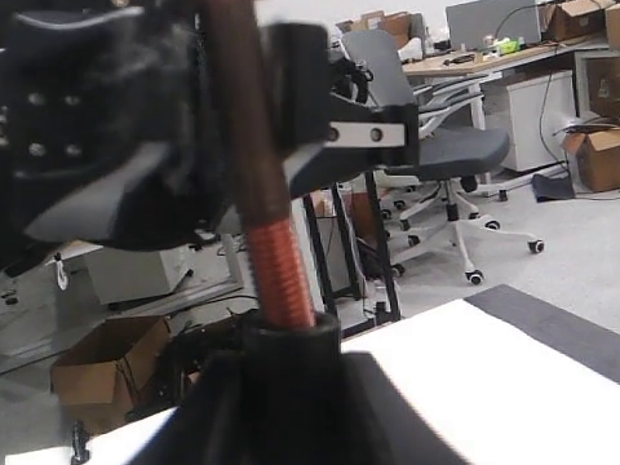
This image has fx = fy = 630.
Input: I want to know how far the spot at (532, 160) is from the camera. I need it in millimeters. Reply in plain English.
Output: The spot at (532, 160) has a depth from the camera of 3716 mm.
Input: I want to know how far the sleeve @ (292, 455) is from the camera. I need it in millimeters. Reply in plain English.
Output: The sleeve @ (292, 455) has a depth from the camera of 104 mm.
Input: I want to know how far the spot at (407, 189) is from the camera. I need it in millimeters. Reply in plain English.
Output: The spot at (407, 189) has a depth from the camera of 3569 mm.
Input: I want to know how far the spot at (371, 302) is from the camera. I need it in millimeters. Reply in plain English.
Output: The spot at (371, 302) has a depth from the camera of 2702 mm.
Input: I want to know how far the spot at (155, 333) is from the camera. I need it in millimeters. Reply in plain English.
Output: The spot at (155, 333) has a depth from the camera of 2300 mm.
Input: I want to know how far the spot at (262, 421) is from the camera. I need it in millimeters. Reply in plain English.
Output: The spot at (262, 421) has a depth from the camera of 105 mm.
